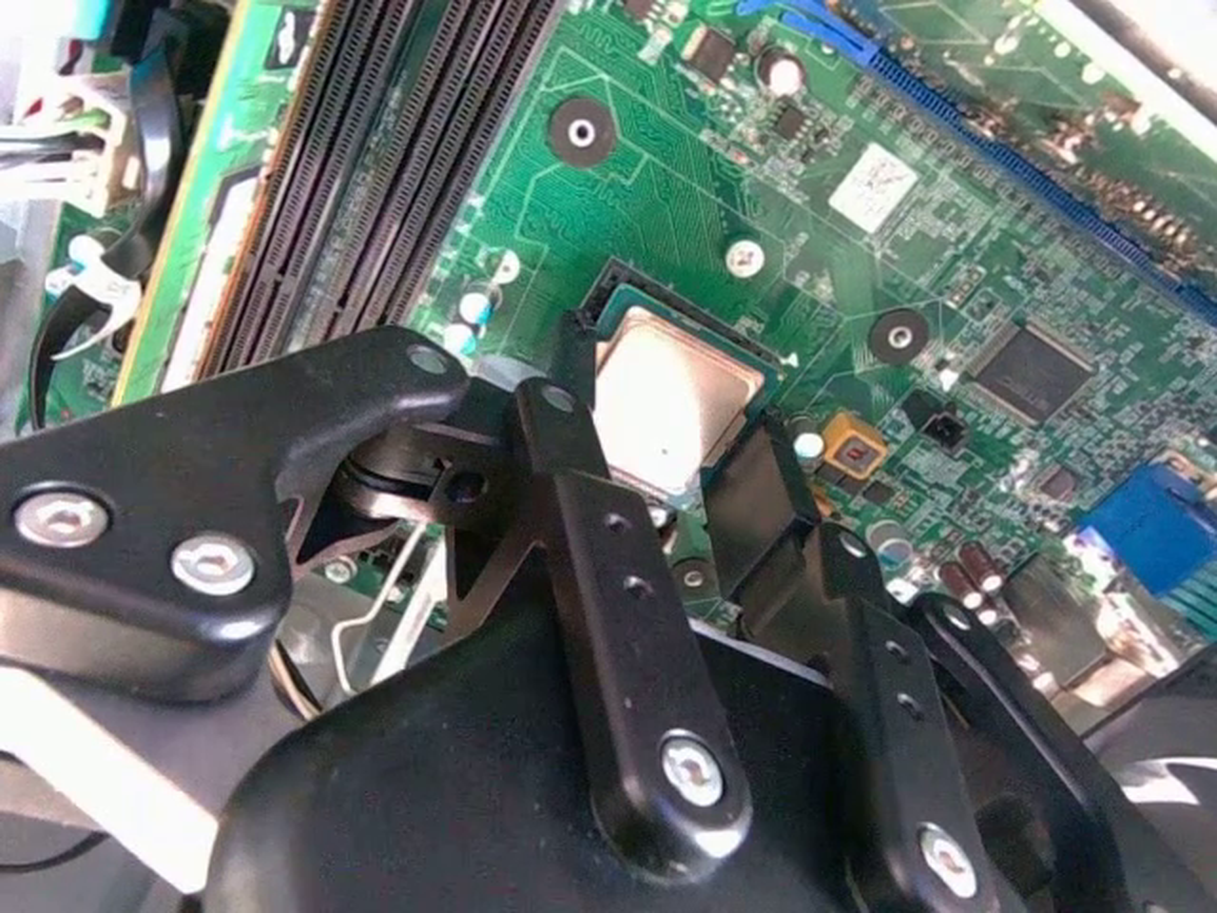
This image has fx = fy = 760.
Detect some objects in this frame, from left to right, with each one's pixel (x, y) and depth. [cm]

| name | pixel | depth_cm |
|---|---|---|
| green RAM module | [244, 115] | 11.0 |
| green motherboard | [1012, 371] | 15.7 |

